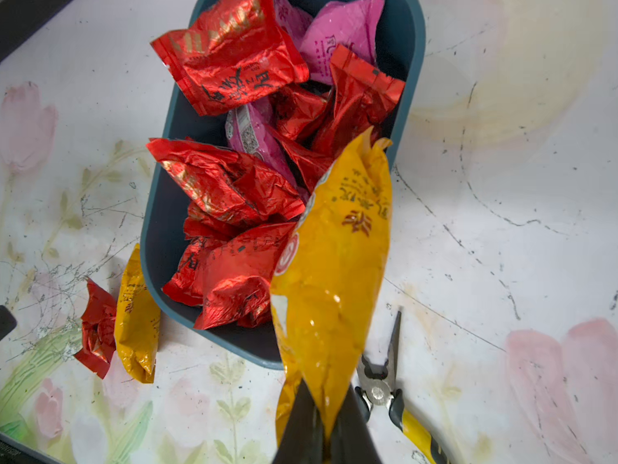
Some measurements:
| the red tea bag at pixel (230, 59) length | 8.3 cm |
| distant one of the red tea bag at pixel (230, 59), the yellow-orange packet at pixel (137, 324) | the yellow-orange packet |
